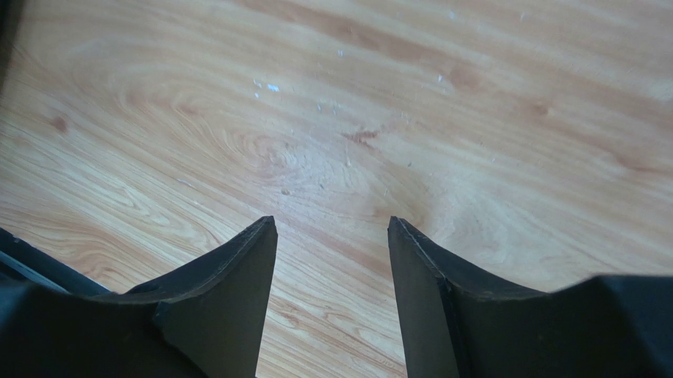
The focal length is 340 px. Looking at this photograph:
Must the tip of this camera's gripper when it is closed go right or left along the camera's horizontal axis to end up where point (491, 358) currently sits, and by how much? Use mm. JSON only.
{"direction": "right", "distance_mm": 28}

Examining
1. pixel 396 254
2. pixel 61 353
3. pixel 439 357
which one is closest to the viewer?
pixel 61 353

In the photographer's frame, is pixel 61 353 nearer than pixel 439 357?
Yes

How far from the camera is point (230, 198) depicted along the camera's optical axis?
0.26 meters

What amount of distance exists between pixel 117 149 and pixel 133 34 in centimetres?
9.3

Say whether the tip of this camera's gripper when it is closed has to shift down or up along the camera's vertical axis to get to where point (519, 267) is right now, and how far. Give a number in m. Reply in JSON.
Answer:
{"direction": "down", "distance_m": 0.034}

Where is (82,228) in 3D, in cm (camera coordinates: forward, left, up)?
(29.3, 21.8, -3.5)

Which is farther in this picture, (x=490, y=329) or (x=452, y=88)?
(x=452, y=88)

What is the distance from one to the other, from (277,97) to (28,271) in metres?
0.29

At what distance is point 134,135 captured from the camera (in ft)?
0.90

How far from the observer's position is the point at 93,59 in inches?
10.95

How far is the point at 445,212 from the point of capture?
22.5 centimetres

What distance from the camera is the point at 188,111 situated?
26.2 cm

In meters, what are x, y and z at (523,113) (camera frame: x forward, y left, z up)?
(0.210, -0.120, 0.047)

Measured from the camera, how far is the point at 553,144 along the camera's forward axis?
207 millimetres

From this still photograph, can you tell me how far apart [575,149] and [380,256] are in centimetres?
13.9

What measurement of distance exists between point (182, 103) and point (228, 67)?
4.7 cm

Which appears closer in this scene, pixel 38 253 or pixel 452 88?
pixel 452 88

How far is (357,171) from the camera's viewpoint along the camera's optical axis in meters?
0.24

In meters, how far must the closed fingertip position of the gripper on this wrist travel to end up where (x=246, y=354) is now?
0.06

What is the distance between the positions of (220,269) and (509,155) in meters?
0.19

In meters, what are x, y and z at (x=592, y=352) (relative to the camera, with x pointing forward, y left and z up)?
(0.036, -0.028, -0.018)

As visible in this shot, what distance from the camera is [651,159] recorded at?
19.7 cm

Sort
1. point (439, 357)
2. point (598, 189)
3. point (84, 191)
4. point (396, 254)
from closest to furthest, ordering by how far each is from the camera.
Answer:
point (439, 357)
point (396, 254)
point (598, 189)
point (84, 191)

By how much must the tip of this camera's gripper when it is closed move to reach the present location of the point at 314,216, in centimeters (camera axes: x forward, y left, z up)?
(9.6, 1.2, -0.3)

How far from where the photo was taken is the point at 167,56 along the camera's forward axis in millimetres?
263

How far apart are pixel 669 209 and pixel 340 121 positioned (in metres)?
0.20
